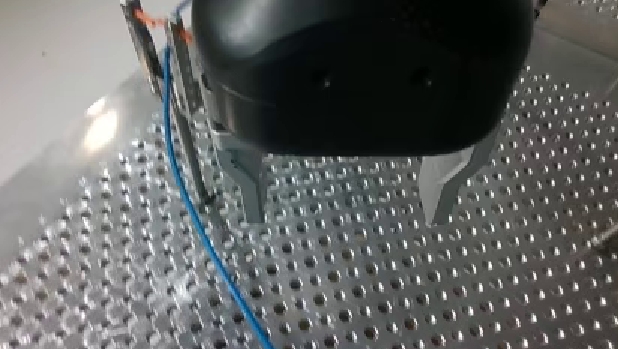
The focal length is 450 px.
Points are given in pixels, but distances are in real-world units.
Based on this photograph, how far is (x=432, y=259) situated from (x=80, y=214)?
0.863ft

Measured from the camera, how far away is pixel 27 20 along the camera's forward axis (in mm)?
472

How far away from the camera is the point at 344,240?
0.344m

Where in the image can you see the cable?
(189,202)

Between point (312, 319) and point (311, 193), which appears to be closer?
point (312, 319)

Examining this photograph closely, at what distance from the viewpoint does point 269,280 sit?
0.318 m

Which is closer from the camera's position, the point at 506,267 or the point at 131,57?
the point at 506,267

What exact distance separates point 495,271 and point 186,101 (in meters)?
0.248

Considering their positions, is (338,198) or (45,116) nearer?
(338,198)

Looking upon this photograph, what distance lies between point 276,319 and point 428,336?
0.103 metres

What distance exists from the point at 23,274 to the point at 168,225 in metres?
0.100

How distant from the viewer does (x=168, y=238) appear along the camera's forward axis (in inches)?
13.19

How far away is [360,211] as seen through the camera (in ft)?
1.163

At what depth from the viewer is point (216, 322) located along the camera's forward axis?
0.303m

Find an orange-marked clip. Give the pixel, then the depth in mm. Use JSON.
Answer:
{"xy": [147, 41], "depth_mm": 237}

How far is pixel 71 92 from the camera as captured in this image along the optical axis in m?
0.414

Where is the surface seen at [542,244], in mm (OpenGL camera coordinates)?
(179, -54, -349)

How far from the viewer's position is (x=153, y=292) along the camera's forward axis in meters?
0.309

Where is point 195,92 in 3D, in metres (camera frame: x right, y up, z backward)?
(-0.062, 0.045, -0.252)
